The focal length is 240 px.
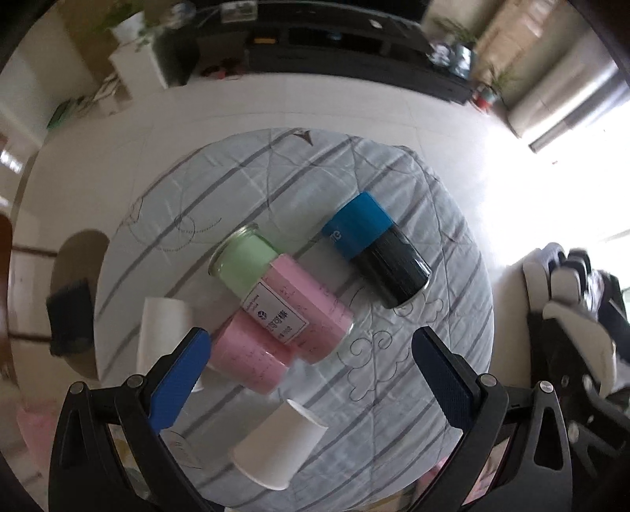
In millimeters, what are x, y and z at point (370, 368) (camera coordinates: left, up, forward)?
(-69, -124, 250)

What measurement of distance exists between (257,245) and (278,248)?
0.056m

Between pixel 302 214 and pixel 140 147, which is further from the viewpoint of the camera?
pixel 140 147

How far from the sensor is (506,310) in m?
1.072

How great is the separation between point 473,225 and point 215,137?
1.479 m

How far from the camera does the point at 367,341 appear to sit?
0.840ft

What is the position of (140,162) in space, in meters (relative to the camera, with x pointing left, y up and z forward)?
(0.913, 0.521, 0.999)

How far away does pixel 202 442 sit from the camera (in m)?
0.208

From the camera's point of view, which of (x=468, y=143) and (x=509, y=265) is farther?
(x=468, y=143)

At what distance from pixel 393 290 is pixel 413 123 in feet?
4.703

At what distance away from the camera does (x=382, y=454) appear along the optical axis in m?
0.227

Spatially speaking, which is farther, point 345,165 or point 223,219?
point 345,165

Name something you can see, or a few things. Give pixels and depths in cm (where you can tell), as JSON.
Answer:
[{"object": "white paper cup", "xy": [278, 445], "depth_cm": 17.4}, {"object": "pink cup", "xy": [252, 355], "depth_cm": 19.2}, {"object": "brown chair", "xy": [79, 276]}, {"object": "striped grey cloth", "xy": [394, 394], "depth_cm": 24.6}, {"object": "blue-and-black tumbler", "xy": [374, 248], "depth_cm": 21.7}, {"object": "pink-and-green bottle", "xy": [284, 299], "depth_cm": 19.5}]

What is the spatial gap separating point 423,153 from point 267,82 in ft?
3.347

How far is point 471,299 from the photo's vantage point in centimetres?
27.8

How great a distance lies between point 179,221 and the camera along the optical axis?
25.7 centimetres

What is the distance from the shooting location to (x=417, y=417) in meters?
0.241

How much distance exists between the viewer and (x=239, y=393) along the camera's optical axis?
0.751 ft
